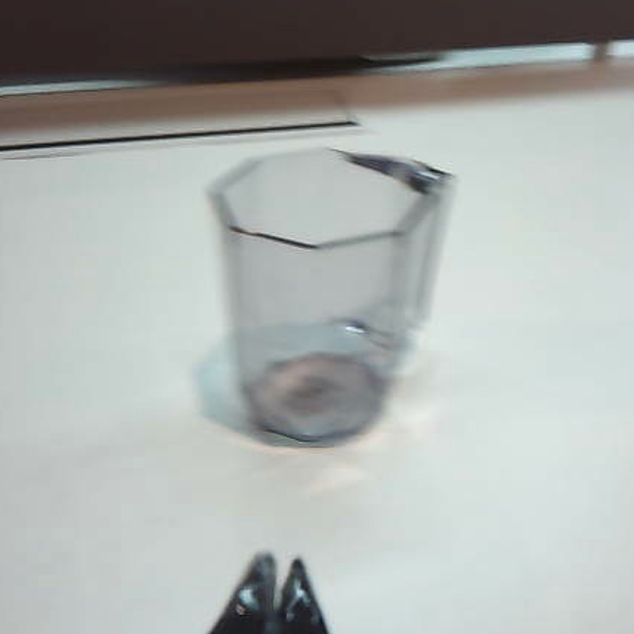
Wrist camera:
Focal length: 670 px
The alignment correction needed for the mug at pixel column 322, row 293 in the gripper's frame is 0.1 centimetres to the left and 2.8 centimetres down.
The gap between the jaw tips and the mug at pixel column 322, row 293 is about 14.8 centimetres.
